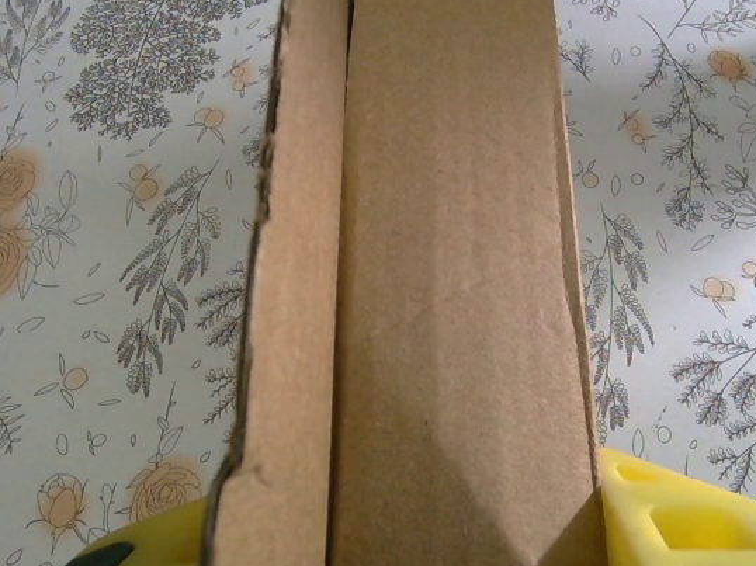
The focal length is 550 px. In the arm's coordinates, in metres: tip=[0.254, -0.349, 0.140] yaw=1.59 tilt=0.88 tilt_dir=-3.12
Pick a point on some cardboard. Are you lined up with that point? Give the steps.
Cardboard: at (460, 468)
Spot straight below the gripper: (465, 479)
Gap right in the image ≈ 0.000 m
Gap up in the image ≈ 0.000 m
Image right, in the arm's axes = (cos(yaw), sin(yaw)) = (cos(1.59), sin(1.59)) = (-0.019, 1.000)
Image up, in the arm's axes = (-sin(yaw), cos(yaw)) = (-1.000, -0.019)
Move = gap right × image right + gap up × image up = 0.000 × (-0.019, 1.000) + 0.000 × (-1.000, -0.019) = (0.000, 0.000) m
Target = tip + move = (0.254, -0.349) + (0.000, 0.000) = (0.254, -0.349) m
Distance to move = √(0.000² + 0.000²) = 0.000 m
Lined up (within 0.02 m)? 0.000 < 0.02, so yes
